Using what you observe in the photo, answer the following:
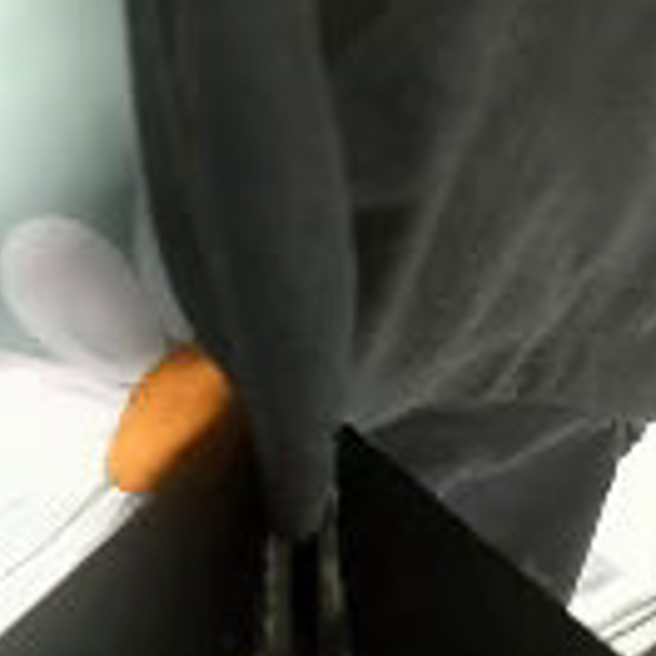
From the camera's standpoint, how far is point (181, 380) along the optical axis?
16.8 centimetres

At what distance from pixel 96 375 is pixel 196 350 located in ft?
0.05

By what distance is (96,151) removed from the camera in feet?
0.44

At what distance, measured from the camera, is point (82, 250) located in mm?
143

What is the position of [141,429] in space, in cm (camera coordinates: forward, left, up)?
(17.1, 2.6, -1.4)

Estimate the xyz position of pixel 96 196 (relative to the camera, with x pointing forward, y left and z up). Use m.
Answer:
(0.138, 0.027, 0.015)

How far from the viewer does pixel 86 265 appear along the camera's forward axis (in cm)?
14.5

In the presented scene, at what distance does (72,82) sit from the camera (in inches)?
4.92

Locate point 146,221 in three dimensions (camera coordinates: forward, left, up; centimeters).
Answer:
(14.7, 2.2, 1.3)

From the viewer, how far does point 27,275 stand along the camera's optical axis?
0.14 m

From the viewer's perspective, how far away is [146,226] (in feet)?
0.48

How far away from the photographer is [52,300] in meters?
0.15

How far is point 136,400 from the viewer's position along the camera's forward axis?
0.548 ft
